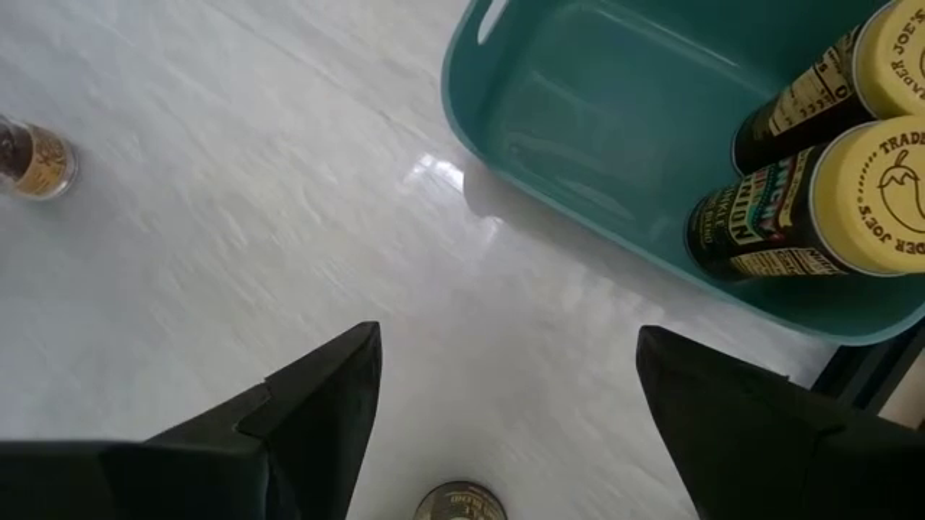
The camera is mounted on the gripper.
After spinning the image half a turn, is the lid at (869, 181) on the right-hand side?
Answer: No
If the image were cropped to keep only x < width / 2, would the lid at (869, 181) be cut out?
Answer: Yes
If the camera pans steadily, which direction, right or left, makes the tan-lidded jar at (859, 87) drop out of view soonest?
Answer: Left
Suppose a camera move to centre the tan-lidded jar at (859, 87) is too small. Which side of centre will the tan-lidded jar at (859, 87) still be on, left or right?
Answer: Right
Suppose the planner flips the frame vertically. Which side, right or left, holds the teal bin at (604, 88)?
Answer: Right
